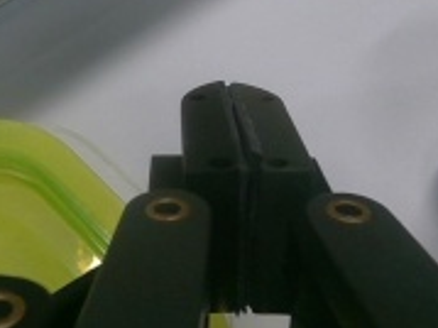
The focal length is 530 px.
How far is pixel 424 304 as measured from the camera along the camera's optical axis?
0.060 m

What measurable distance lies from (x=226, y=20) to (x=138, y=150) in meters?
0.060

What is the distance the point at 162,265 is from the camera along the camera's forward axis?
66 millimetres

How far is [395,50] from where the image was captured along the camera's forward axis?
0.622 ft

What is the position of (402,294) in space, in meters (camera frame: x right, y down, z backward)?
(0.021, 0.015, -0.062)

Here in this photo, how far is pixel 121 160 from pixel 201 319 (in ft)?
0.355

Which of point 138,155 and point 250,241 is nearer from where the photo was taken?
point 250,241

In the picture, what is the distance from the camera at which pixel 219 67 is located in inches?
7.11

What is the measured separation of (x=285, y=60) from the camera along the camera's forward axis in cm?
18.4

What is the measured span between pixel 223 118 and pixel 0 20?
0.116 metres

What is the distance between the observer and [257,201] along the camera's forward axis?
0.284 feet

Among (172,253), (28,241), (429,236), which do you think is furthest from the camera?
(429,236)

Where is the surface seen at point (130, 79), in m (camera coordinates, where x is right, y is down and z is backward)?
(-0.030, -0.028, -0.176)

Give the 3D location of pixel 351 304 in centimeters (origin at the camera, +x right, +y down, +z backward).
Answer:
(1.5, 1.6, -6.3)

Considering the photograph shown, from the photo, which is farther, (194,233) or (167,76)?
(167,76)

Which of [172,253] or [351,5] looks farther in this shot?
[351,5]

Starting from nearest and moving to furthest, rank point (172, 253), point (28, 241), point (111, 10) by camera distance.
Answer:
point (172, 253) < point (28, 241) < point (111, 10)

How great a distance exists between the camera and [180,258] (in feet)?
0.223

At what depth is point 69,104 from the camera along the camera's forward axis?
0.557 ft

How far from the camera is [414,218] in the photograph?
16.6 cm

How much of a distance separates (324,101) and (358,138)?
17 millimetres

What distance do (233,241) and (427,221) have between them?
0.325ft

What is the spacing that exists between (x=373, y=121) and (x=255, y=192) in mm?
102
